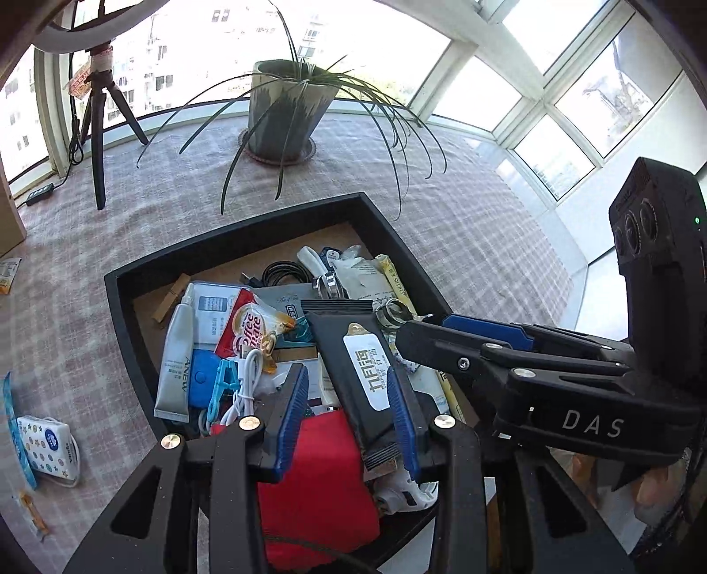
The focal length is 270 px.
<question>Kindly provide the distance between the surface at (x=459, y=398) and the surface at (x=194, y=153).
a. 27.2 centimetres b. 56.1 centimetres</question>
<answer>b</answer>
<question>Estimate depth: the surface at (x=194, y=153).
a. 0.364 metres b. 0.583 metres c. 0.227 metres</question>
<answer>a</answer>
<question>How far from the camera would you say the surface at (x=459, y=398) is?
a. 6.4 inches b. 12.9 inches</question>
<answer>b</answer>
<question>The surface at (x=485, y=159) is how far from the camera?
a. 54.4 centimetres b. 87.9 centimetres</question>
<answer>b</answer>
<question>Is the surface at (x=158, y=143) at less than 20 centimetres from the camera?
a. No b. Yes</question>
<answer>a</answer>
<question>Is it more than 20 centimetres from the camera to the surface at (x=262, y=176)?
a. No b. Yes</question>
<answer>b</answer>
